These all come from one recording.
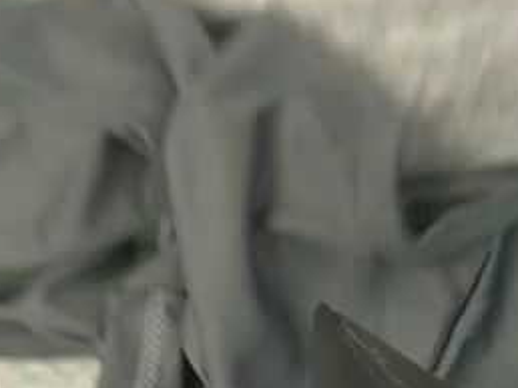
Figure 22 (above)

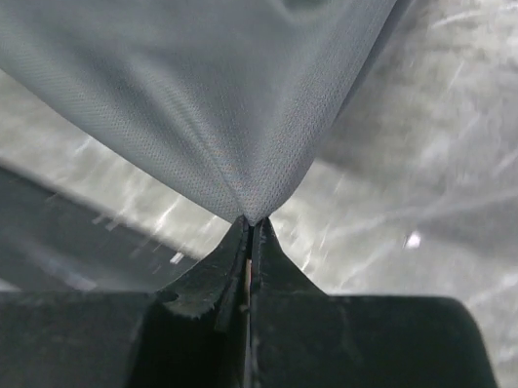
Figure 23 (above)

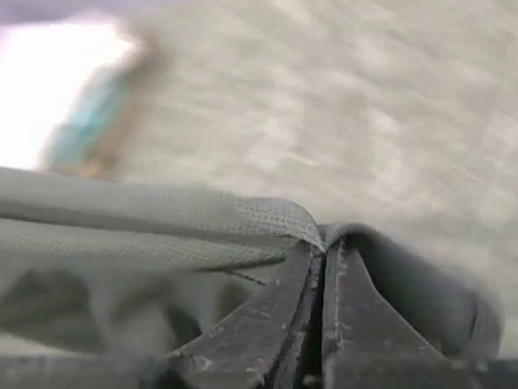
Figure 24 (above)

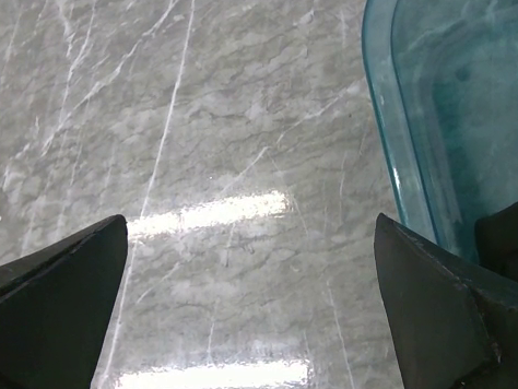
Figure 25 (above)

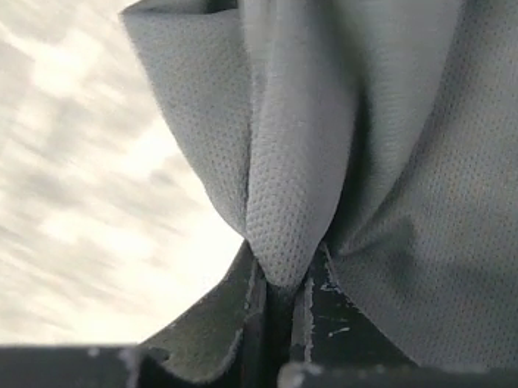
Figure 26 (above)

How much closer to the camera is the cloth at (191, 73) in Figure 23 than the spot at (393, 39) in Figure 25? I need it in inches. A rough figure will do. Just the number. 2
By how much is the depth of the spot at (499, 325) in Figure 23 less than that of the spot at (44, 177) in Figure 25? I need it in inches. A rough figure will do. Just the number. 6
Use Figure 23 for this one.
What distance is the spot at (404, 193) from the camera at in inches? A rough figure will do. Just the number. 7
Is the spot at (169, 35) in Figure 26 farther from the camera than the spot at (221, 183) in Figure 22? no
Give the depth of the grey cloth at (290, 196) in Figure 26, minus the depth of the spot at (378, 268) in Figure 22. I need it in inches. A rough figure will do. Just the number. -7
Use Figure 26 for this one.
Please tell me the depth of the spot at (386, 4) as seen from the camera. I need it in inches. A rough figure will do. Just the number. 5
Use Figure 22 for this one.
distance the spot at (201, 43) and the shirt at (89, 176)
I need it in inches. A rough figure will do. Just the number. 3
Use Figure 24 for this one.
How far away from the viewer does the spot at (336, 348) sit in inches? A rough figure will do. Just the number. 3
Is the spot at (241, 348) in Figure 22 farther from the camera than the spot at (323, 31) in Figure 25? no
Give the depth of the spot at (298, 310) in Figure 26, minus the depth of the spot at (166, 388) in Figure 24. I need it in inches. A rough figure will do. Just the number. 2
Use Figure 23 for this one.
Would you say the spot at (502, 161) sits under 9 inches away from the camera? yes
